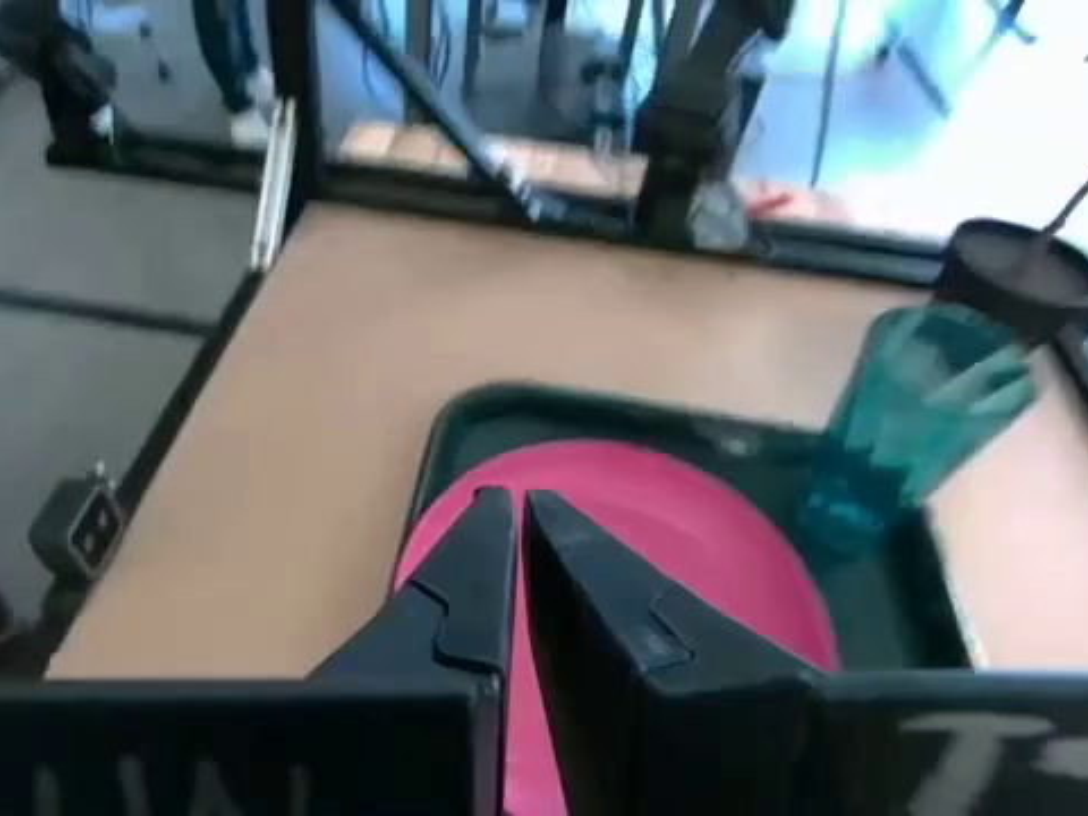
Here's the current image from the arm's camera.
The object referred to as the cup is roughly 16.0 cm long.
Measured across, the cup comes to 8.0 cm.
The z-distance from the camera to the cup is 43.1 cm.
